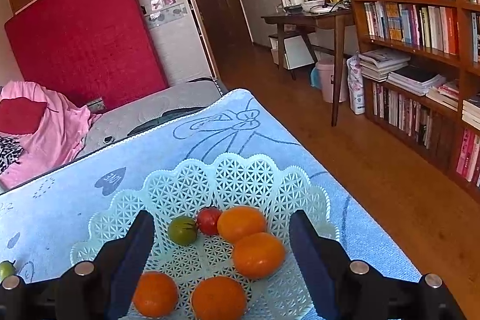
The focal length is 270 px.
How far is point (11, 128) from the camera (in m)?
1.383
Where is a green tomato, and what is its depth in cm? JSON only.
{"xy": [182, 231], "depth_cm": 24.1}
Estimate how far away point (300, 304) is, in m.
0.133
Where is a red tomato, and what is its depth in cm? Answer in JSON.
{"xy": [209, 215], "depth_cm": 24.7}
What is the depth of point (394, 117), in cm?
140.7
